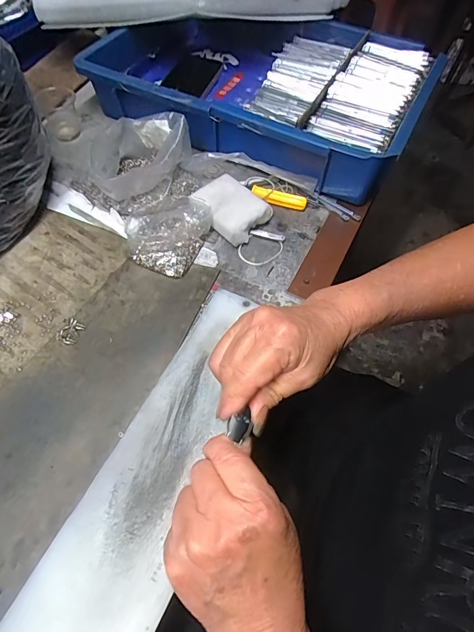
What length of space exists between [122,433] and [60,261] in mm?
208

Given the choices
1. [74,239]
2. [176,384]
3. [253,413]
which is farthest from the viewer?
[74,239]

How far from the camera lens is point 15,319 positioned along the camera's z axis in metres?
0.374

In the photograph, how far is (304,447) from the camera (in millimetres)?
439

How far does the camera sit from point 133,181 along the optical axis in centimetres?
42.8

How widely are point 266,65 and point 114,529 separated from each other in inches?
25.58

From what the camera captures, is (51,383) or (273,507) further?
(51,383)

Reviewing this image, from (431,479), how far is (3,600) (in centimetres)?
29.6

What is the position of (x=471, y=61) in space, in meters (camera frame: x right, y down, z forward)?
(0.974, -1.062, 1.571)

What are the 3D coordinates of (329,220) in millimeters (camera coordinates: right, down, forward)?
(112, -115, 457)

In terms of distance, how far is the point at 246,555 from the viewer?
195mm

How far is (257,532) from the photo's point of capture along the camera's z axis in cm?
19.6

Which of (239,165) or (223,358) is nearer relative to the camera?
(223,358)

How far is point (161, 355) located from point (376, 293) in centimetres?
20.0

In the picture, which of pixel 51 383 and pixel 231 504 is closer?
pixel 231 504

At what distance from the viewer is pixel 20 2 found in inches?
21.62

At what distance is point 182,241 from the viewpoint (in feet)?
1.377

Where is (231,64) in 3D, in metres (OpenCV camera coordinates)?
(-0.008, -0.415, 0.622)

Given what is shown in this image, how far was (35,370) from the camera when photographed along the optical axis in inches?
13.76

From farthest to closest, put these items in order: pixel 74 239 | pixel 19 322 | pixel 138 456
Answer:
pixel 74 239 > pixel 19 322 > pixel 138 456

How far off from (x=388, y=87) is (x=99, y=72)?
36.1 cm

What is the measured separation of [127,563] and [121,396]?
128mm

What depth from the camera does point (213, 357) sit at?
27.0 cm
